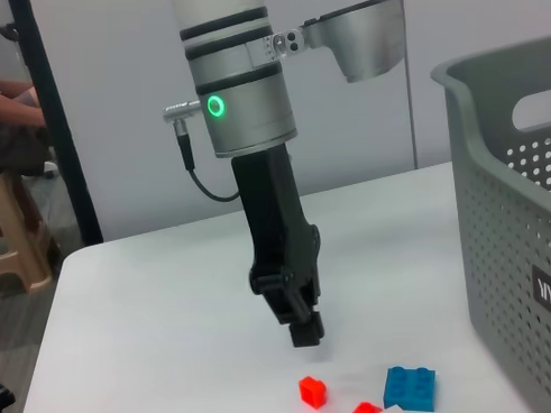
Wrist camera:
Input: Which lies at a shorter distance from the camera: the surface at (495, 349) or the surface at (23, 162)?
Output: The surface at (495, 349)
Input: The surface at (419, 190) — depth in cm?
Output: Approx. 75.4cm
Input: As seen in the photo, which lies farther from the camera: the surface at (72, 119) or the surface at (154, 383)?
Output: The surface at (72, 119)
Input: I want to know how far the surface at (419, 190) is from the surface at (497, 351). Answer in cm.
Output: Approx. 32.9cm
